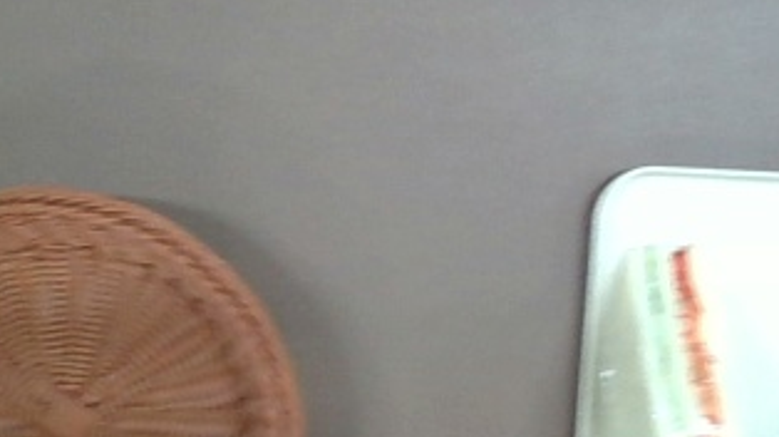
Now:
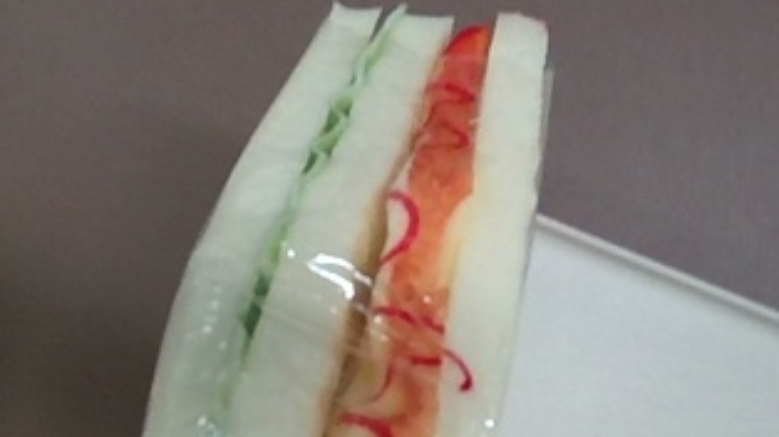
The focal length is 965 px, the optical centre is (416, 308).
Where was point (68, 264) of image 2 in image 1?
[404, 298]
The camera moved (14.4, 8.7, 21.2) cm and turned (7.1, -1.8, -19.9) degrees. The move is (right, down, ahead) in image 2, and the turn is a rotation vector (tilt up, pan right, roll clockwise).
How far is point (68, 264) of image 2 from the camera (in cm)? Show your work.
Same point in image 1: (404, 298)
Lens distortion: small
With the camera's turn undone = (404, 298) rotated by (-7.1, 1.8, 19.9) degrees = (417, 417)
Parallax in x = 417 − 68 = 349 px
Pixels from centre = 417 − 416 = 1 px
Depth = (focal length × move right − pixels from centre × move ahead) ÷ parallax = (965 × 14.4 − 1 × 21.2) ÷ 349 = (13896 − 21.2) ÷ 349 = 13874.8 ÷ 349 = 39.8 cm
